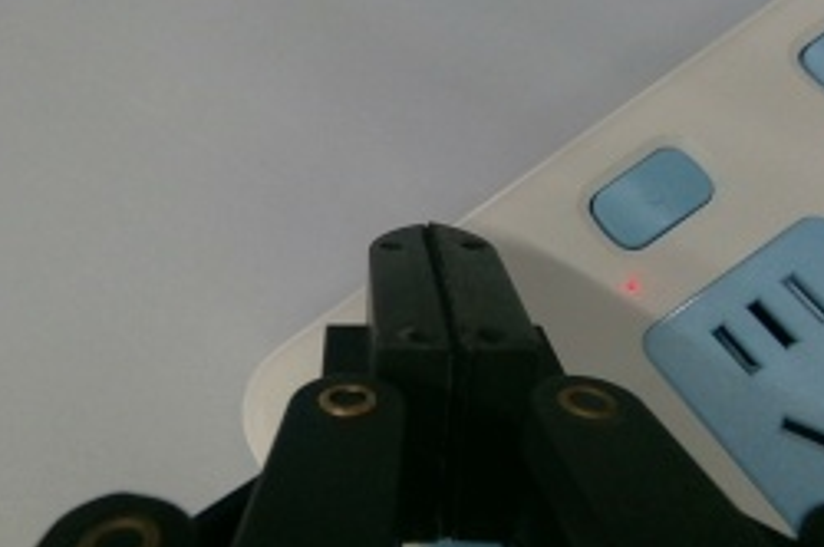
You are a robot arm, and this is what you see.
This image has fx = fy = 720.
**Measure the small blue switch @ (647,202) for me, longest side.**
Approximately 0.018 m.

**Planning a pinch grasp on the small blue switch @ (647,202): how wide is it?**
Best guess: 0.011 m.

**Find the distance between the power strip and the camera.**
0.105 m, roughly.

